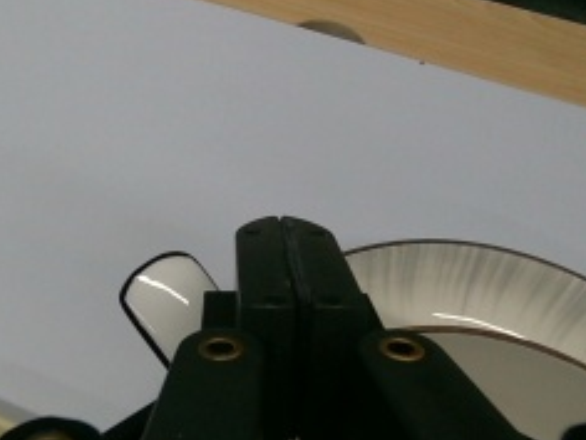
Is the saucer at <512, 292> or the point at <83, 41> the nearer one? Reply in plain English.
The saucer at <512, 292> is closest.

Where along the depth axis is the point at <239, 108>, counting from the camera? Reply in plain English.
The camera is 25.2 cm from the point at <239, 108>.

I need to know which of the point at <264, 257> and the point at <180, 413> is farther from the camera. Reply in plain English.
The point at <264, 257>.

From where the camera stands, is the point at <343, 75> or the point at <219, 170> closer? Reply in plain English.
Should be the point at <219, 170>.

